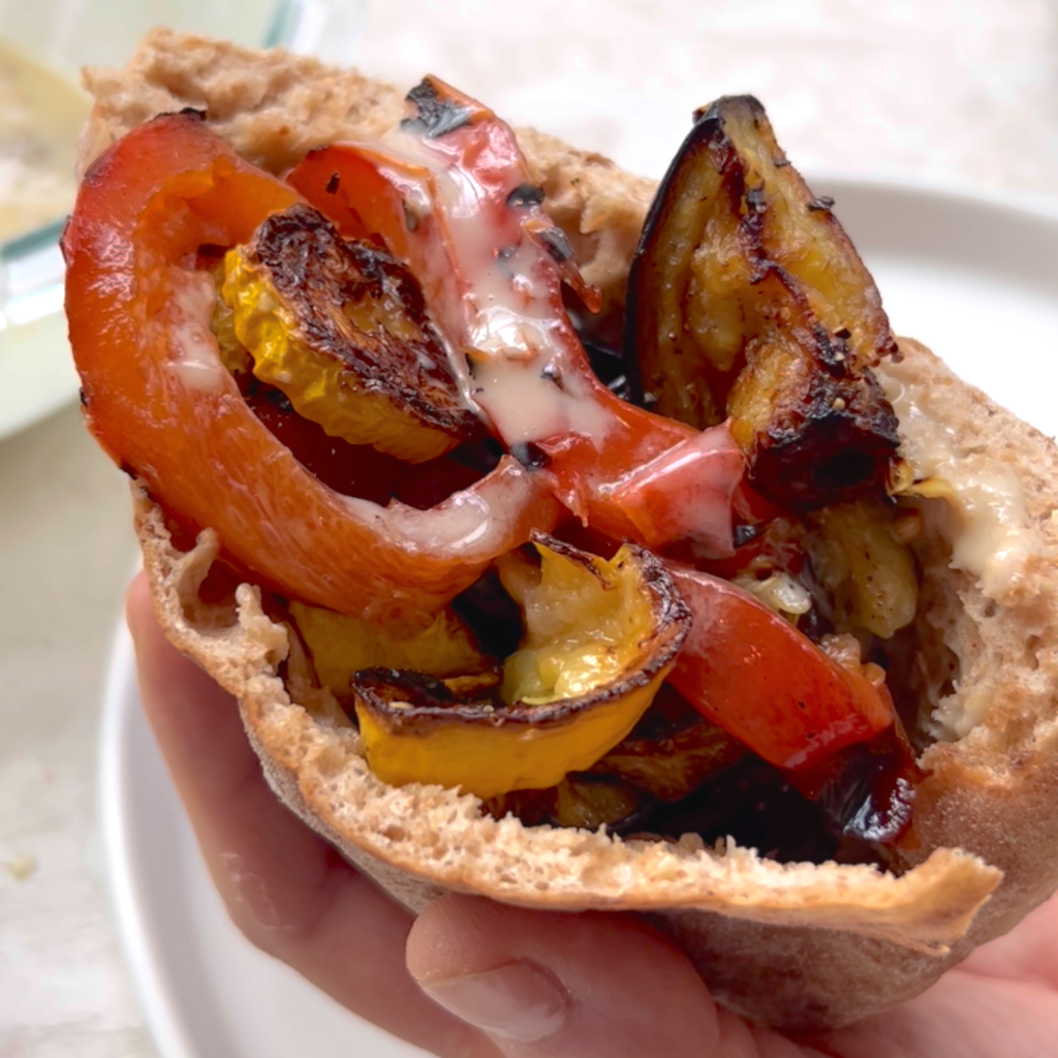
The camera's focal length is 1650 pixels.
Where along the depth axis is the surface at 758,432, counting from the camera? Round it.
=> That's 9 in.
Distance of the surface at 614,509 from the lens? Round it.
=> I'd estimate 9 in.
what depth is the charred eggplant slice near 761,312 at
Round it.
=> 9 in from the camera.
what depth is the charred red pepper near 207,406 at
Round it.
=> 8 in, roughly.
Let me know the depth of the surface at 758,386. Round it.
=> About 9 in from the camera.
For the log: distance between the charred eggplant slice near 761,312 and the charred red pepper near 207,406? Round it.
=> Somewhere around 3 in.
